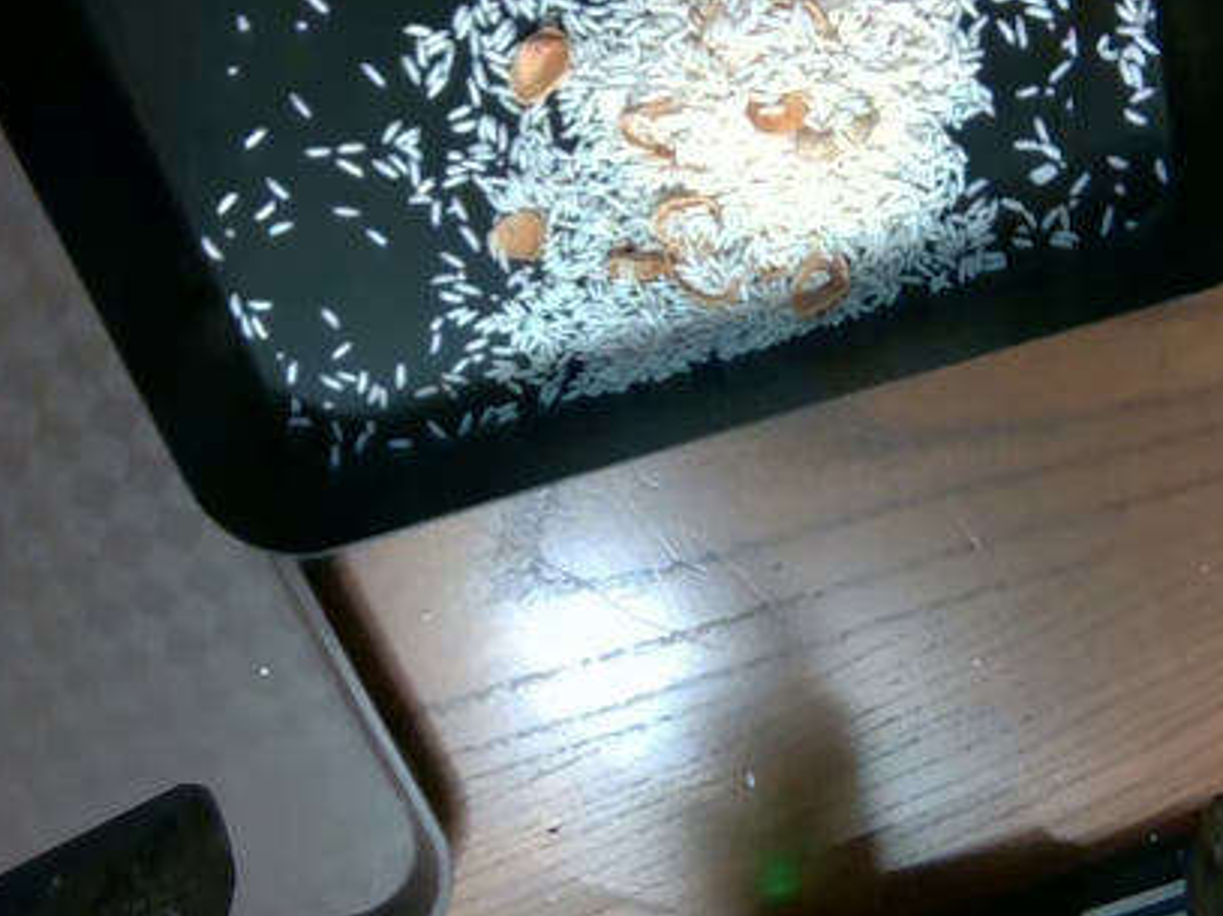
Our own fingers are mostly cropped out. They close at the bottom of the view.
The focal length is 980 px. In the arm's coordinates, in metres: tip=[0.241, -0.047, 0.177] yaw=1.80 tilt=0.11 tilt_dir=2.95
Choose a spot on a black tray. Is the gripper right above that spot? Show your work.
Black tray: at (301, 509)
Where the gripper would land: (672, 452)
Error right in the image ≈ -0.100 m
Error up in the image ≈ -0.019 m
Image right, in the arm's axes = (cos(yaw), sin(yaw)) = (cos(1.80), sin(1.80)) = (-0.227, 0.974)
Image up, in the arm's axes = (-sin(yaw), cos(yaw)) = (-0.974, -0.227)
Move = error right · image right + error up · image up = -0.100 · (-0.227, 0.974) + (-0.019) · (-0.974, -0.227) = (0.041, -0.093) m
New position = tip + move = (0.241, -0.047) + (0.041, -0.093) = (0.282, -0.140) m
Length of the move = √(0.041² + (-0.093)²) = 0.102 m
Lined up (within 0.02 m)? 0.102 ≥ 0.02, so no
